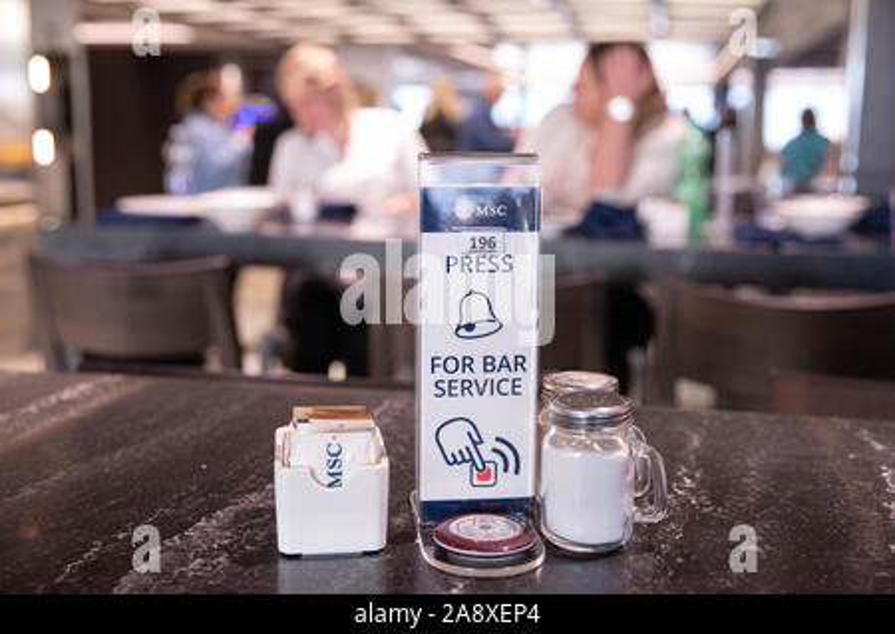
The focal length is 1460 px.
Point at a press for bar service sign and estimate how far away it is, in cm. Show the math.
Pixel: (478, 336)
Endpoints: (474, 511), (482, 158)
Span in the image = sqrt((482 - 474)^2 + (511 - 158)^2) = 353 px
True span ≈ 18.6 cm
Depth = focal length * true span / span in the image = 1460 * 18.6 / 353 = 76.9 cm
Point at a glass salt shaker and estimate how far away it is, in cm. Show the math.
Pixel: (597, 474)
Endpoints: (593, 392), (601, 551)
Span in the image = sqrt((601 - 593)^2 + (551 - 392)^2) = 159 px
True span ≈ 8.3 cm
Depth = focal length * true span / span in the image = 1460 * 8.3 / 159 = 76.2 cm
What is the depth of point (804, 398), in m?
1.144
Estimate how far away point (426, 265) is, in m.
0.759
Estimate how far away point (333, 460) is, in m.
0.749
